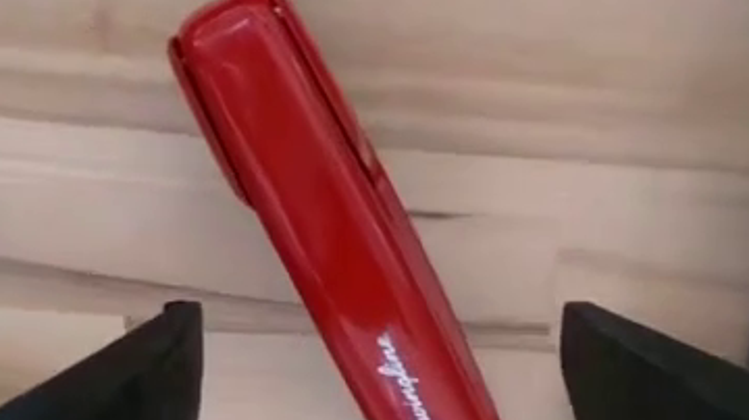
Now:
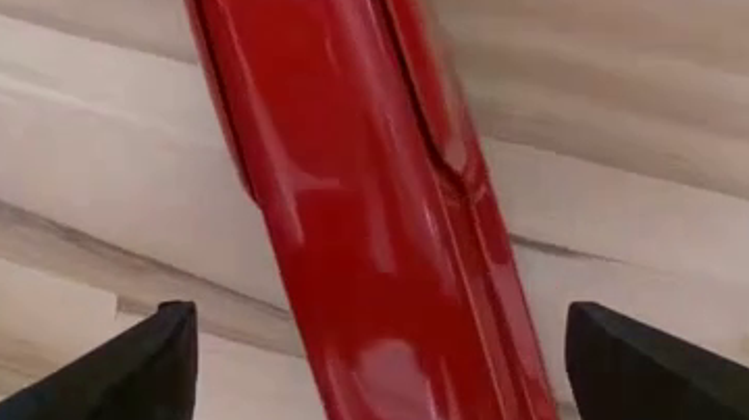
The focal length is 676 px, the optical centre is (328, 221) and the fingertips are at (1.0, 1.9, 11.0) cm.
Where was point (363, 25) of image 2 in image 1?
[301, 89]
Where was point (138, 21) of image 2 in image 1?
[124, 108]
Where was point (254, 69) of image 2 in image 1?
[240, 127]
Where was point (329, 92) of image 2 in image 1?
[288, 128]
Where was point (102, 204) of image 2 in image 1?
[105, 247]
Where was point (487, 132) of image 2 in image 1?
[377, 144]
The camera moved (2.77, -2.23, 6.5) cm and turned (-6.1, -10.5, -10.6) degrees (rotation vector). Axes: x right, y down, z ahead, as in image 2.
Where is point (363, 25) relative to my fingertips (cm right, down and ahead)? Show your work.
Same point in image 1: (301, 89)
Lens distortion: small
Without the rotation = (301, 89) rotated by (6.1, 10.5, 10.6) degrees = (459, 19)
Parallax in x = 459 - 363 = 96 px
Pixels from centre = 459 - 328 = 131 px
Depth = (focal length * move right - pixels from centre * move ahead) / parallax = (676 * 2.77 - 131 * 6.5) / 96 = (1872.52 - 851.5) / 96 = 1021.02 / 96 = 10.6 cm
Right of the camera = (x - centre x) * depth / focal length = (363 - 328) * 10.6 / 676 = 0.5 cm
Down from the camera = (y - centre y) * depth / focal length = (25 - 221) * 10.6 / 676 = -3.1 cm
Offset = (right, down, depth) - fingertips = (0.5, -3.1, 10.6) - (1.0, 1.9, 11.0) = (-0.5, -5.0, -0.4) cm
Would the fingertips close on that exact spot? no
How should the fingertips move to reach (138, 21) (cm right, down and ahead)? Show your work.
Same point in image 1: (124, 108)
Lens distortion: small
Without the rotation = (124, 108) rotated by (6.1, 10.5, 10.6) degrees = (280, 14)
Parallax in x = 280 - 138 = 142 px
Pixels from centre = 280 - 328 = -48 px
Depth = (focal length * move right - pixels from centre * move ahead) / parallax = (676 * 2.77 - (-48) * 6.5) / 142 = (1872.52 - (-312)) / 142 = 2184.52 / 142 = 15.4 cm
Right of the camera = (x - centre x) * depth / focal length = (138 - 328) * 15.4 / 676 = -4.3 cm
Down from the camera = (y - centre y) * depth / focal length = (21 - 221) * 15.4 / 676 = -4.6 cm
Offset = (right, down, depth) - fingertips = (-4.3, -4.6, 15.4) - (1.0, 1.9, 11.0) = (-5.3, -6.5, 4.4) cm
Would the fingertips close on that exact spot? no
